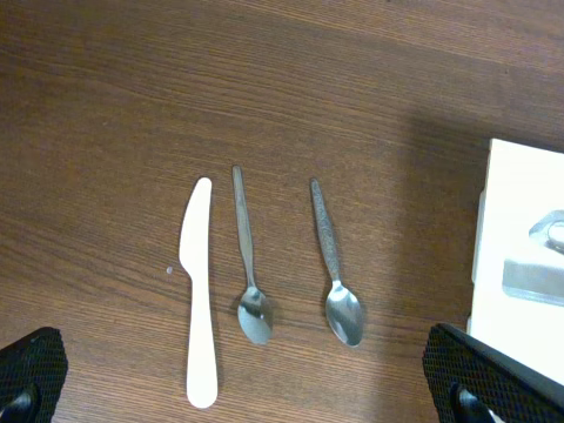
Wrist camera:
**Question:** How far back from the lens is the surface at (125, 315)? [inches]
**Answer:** 11.1 inches

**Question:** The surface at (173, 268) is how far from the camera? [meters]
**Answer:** 0.294 meters

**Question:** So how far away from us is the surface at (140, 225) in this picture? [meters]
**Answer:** 0.297 meters

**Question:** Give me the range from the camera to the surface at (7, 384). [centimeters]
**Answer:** 6.9 centimeters

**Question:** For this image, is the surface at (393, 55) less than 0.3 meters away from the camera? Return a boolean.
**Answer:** false

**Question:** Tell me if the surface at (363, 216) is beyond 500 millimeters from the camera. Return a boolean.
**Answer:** false

